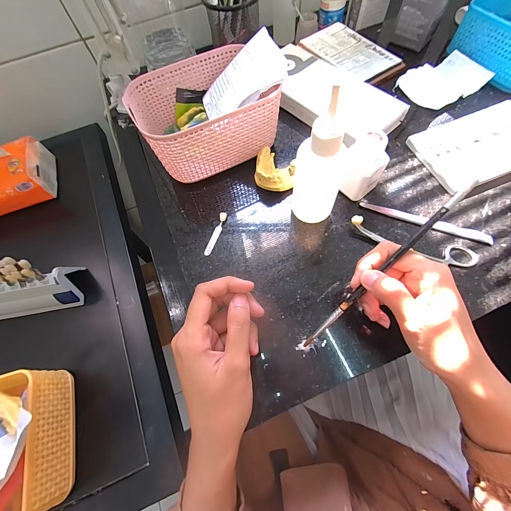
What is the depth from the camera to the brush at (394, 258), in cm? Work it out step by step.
Opposite edges: (301, 347), (476, 180)
Physical size parallel to the image plane ≈ 20.2 cm
Apparent size = sqrt((476 - 301)^2 + (347 - 180)^2) = 242 px
Focal length ≈ 260 px
Depth = focal length * physical size / apparent size = 260 * 20.2 / 242 = 21.7 cm
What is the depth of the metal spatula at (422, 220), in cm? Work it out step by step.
Opposite edges: (359, 204), (492, 240)
Physical size parallel to the image plane ≈ 15.6 cm
Apparent size = sqrt((492 - 359)^2 + (240 - 204)^2) = 138 px
Depth = focal length * physical size / apparent size = 260 * 15.6 / 138 = 29.4 cm
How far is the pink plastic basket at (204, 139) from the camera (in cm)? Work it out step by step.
Opposite edges: (145, 141), (280, 84)
Physical size parallel to the image plane ≈ 18.8 cm
Apparent size = sqrt((280 - 145)^2 + (141 - 84)^2) = 147 px
Depth = focal length * physical size / apparent size = 260 * 18.8 / 147 = 33.3 cm
